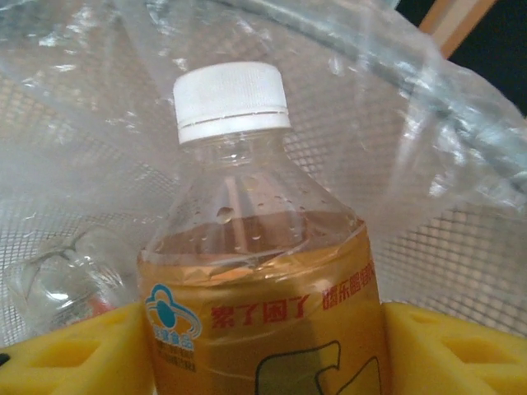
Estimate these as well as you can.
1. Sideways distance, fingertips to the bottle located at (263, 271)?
0.002 meters to the left
